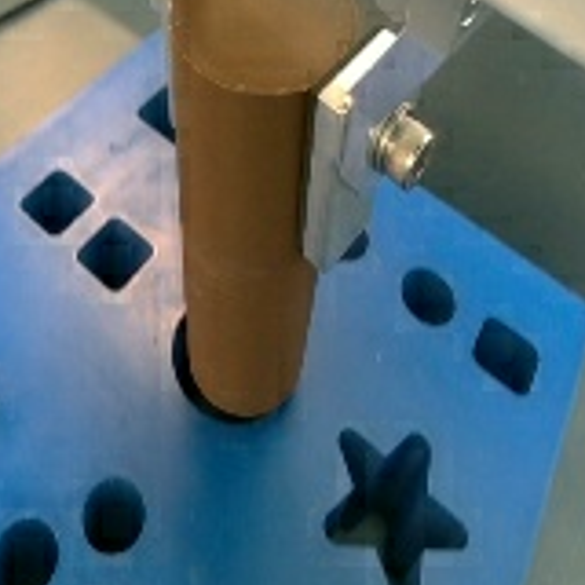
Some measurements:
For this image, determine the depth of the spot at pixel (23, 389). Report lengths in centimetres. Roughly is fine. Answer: 18 centimetres, roughly.
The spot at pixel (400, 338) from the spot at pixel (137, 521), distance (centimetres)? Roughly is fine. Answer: I'd say 11 centimetres.
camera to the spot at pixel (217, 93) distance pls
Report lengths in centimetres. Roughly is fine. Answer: It's roughly 11 centimetres from the lens.
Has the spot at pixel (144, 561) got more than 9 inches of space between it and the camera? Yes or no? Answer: No.
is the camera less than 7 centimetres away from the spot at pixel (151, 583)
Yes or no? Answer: No.
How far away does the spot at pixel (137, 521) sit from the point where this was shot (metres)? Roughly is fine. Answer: It's about 0.18 metres away.
